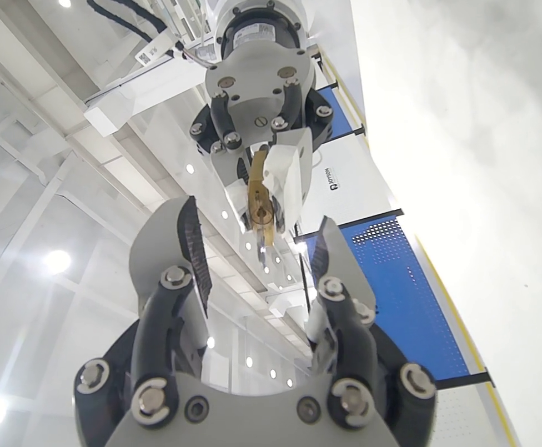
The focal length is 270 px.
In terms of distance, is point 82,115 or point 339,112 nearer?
point 82,115

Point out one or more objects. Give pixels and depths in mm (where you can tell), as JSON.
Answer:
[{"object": "brass padlock", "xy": [257, 198], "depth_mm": 131}, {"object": "key", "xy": [262, 248]}]

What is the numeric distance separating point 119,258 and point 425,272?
333.1 cm

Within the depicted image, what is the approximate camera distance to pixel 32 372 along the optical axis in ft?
6.902

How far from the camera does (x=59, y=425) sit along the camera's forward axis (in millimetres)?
2178

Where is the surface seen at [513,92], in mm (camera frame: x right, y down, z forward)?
(183, -99, 193)

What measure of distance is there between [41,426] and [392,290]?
10.695 feet

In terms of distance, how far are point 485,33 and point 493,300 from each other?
10.94 inches

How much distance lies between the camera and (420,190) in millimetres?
452

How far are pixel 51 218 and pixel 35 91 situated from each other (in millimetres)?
1454

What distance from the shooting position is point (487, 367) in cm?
36.2

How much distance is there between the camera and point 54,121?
290.6 cm

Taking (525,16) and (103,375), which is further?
(525,16)

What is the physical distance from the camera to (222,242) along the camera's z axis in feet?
17.521

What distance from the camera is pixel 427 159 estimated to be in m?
0.386

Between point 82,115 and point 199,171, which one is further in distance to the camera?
point 199,171

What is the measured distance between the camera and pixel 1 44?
7.609ft

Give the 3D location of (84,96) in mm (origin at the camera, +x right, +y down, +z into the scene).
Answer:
(-2476, -1682, 3314)
